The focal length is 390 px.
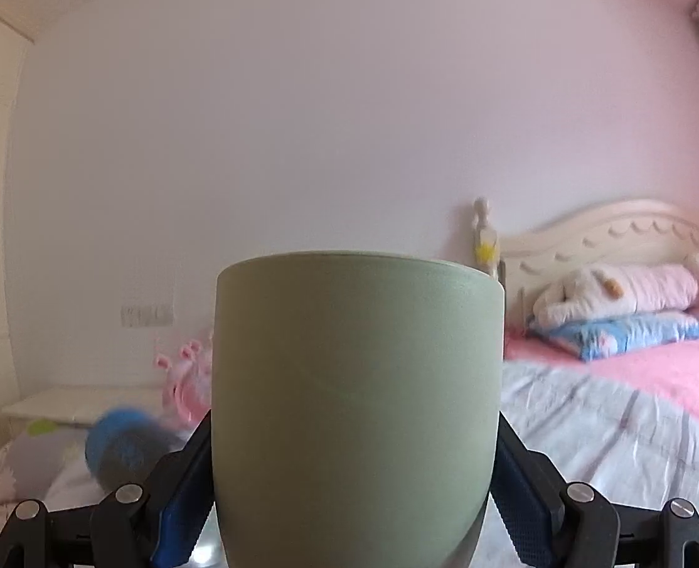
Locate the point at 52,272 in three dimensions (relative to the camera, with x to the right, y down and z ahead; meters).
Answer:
(-1.375, -0.083, 1.408)

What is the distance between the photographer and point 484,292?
0.270 ft

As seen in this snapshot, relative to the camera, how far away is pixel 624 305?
106.8 cm

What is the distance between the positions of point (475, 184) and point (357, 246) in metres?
0.495

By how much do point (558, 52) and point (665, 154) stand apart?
2.281ft

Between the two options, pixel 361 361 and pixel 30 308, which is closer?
pixel 361 361

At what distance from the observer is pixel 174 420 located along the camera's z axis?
0.358 metres

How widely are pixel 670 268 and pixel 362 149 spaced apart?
4.389 ft

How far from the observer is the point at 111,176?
136.8 cm

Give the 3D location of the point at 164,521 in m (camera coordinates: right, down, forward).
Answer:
(-0.038, 0.047, 0.061)

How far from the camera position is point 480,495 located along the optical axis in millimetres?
78

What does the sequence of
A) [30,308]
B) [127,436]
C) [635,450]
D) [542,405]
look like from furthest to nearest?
[30,308], [542,405], [635,450], [127,436]

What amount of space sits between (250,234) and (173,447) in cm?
127.6

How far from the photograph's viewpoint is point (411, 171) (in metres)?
1.349

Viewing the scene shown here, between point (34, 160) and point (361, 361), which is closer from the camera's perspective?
point (361, 361)

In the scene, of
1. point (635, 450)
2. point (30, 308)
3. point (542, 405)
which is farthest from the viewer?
point (30, 308)

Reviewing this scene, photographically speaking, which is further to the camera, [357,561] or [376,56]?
[376,56]

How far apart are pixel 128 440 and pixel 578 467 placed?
0.271m

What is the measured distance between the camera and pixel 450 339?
0.074 meters

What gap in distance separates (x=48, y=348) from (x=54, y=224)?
58.6 centimetres

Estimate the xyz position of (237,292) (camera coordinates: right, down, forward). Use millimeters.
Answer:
(-24, 2, 81)

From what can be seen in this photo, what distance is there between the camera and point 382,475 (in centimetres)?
6.7

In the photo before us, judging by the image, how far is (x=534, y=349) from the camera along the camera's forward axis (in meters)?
1.117
